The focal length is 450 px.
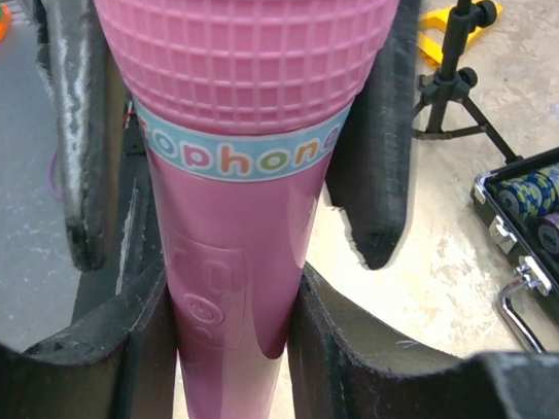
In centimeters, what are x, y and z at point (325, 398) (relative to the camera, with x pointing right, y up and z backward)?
(0.8, -3.4, -8.0)

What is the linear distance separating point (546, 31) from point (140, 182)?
532 mm

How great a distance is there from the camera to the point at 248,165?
68 mm

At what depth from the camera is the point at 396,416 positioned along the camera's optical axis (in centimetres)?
5.1

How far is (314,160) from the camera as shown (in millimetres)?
74

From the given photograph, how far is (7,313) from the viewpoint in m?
0.452

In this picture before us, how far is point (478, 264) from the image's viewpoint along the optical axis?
42.9cm

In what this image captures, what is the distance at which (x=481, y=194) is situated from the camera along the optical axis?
428 mm

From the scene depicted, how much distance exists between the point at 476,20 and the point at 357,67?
0.372m

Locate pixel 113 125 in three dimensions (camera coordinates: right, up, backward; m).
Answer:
(-0.028, 0.014, -0.074)

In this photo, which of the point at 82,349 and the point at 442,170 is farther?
the point at 442,170

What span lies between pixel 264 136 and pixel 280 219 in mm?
21

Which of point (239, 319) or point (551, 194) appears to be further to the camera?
point (551, 194)

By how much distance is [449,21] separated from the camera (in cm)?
37.9

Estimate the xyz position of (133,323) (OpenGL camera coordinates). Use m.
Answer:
(-0.029, -0.022, -0.085)

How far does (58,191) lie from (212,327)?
506 millimetres

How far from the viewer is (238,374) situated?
0.402ft

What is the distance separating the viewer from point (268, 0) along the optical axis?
4.8cm

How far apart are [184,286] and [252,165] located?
0.042m

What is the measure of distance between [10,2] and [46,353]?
0.987 m

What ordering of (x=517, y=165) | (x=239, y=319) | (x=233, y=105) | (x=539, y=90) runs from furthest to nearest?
1. (x=539, y=90)
2. (x=517, y=165)
3. (x=239, y=319)
4. (x=233, y=105)

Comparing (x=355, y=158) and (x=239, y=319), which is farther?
(x=239, y=319)

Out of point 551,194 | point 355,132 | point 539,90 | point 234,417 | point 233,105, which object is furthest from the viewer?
point 539,90
